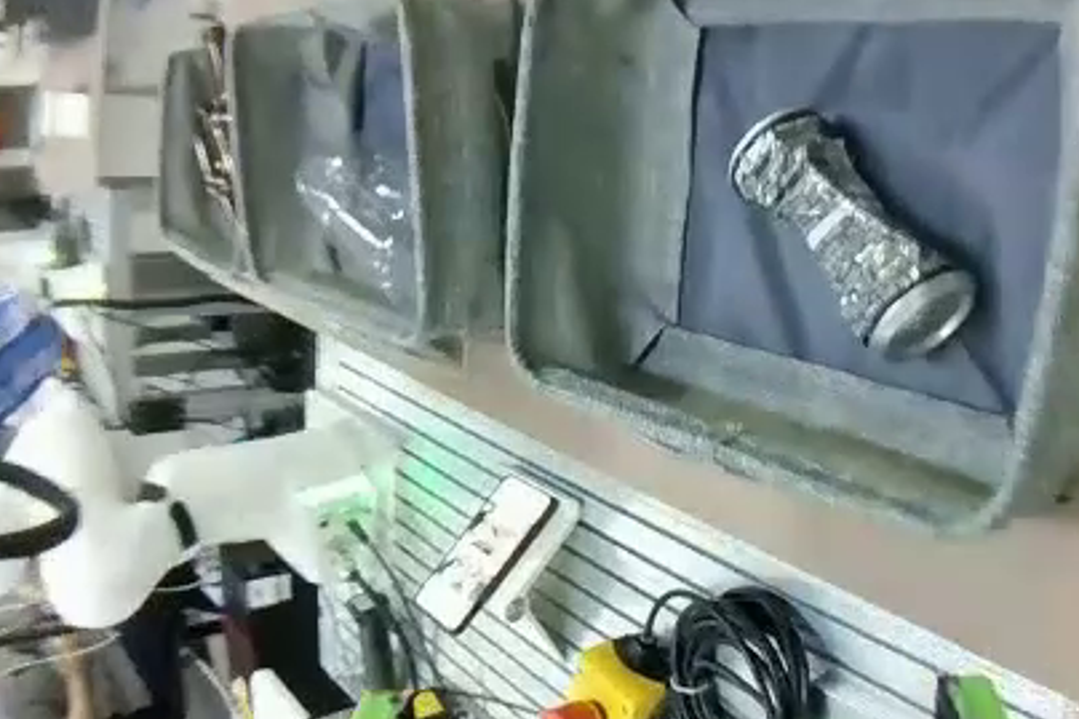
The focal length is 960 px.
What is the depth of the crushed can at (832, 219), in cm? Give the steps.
Physical span ≈ 12.1 cm
Opposite edges: (749, 131), (947, 341)
Apparent span = √((947 − 749)² + (341 − 131)²) = 289 px
Depth = focal length × physical span ÷ apparent span = 960 × 12.1 ÷ 289 = 40.2 cm
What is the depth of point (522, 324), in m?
0.49
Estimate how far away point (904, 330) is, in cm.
36.7
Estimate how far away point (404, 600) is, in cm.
108.5
